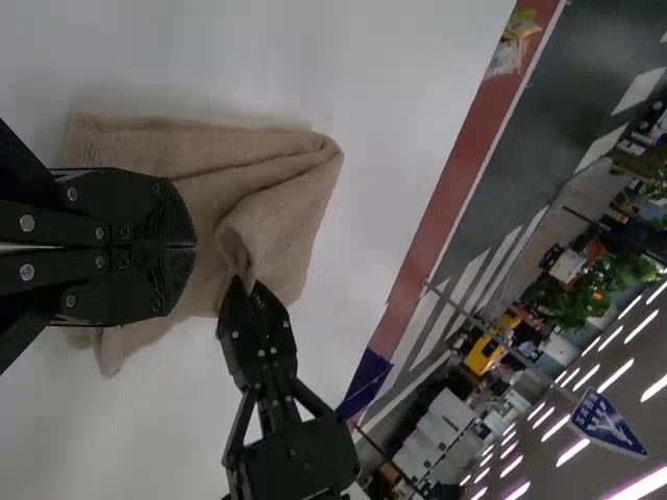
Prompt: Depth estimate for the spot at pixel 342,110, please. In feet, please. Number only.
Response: 1.2

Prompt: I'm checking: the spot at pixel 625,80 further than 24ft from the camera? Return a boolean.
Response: False

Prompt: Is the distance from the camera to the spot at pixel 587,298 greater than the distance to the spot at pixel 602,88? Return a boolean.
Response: True

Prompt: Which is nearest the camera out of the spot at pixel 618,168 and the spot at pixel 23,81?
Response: spot at pixel 23,81

